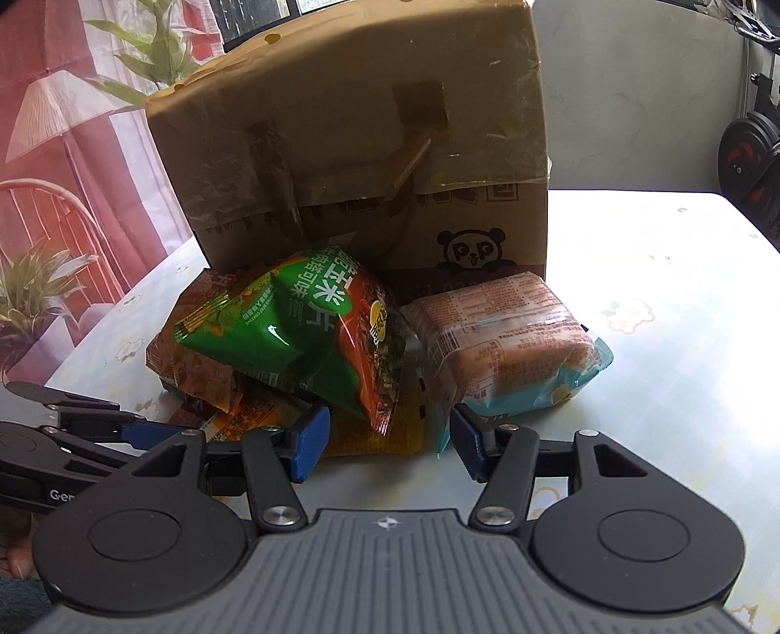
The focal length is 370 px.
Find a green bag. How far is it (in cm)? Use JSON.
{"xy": [293, 326], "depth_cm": 18.3}
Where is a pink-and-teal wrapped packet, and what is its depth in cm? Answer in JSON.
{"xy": [501, 342], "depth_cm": 18.3}
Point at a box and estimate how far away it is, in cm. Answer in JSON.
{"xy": [371, 146], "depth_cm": 20.9}
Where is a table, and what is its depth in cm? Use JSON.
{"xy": [658, 390], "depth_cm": 17.7}
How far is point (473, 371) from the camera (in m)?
0.176
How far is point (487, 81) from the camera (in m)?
0.166
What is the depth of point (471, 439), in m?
0.098
